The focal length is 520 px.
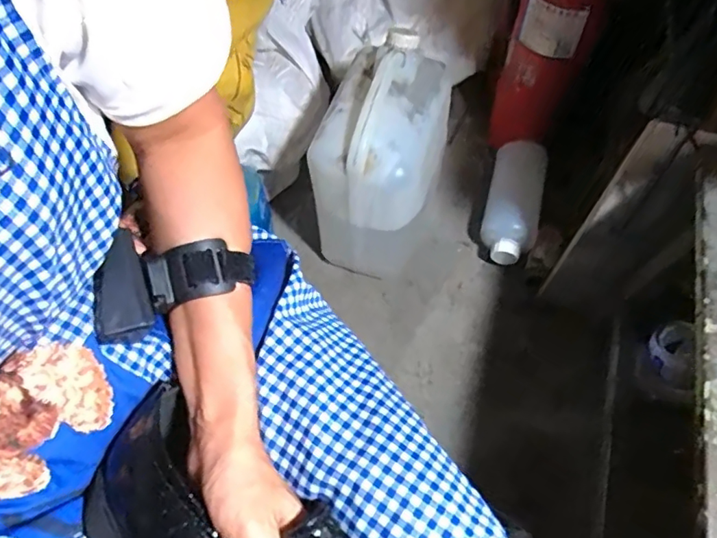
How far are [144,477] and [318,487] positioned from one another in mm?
103

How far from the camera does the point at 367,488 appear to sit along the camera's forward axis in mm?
299

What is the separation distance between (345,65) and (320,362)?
750mm

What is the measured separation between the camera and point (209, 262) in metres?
0.331

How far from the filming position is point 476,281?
2.931 ft

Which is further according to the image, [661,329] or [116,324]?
[661,329]

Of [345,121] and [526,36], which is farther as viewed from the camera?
[526,36]

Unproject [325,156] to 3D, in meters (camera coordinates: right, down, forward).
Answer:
(-0.043, -0.145, 0.674)

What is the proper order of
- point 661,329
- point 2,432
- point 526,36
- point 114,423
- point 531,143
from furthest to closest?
point 531,143
point 526,36
point 661,329
point 114,423
point 2,432

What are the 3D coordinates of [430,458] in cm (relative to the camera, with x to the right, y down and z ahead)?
(4.4, 11.5, 31.8)

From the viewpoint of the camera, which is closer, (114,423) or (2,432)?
(2,432)

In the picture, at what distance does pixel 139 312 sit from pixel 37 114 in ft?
0.445

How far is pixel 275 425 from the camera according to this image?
336 millimetres

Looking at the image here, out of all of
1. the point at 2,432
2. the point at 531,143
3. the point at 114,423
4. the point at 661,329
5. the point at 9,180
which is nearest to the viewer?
the point at 9,180

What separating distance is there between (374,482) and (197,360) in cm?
13.1

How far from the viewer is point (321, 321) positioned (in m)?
0.406

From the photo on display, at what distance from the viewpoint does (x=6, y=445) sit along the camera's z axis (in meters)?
0.288

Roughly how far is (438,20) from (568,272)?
1.821 feet

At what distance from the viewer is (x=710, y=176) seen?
509mm

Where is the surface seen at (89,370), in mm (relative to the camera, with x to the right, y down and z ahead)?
(-163, 62, 317)

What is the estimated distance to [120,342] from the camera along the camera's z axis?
0.335m

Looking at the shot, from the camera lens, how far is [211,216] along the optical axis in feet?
1.134

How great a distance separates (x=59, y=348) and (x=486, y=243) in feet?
2.301
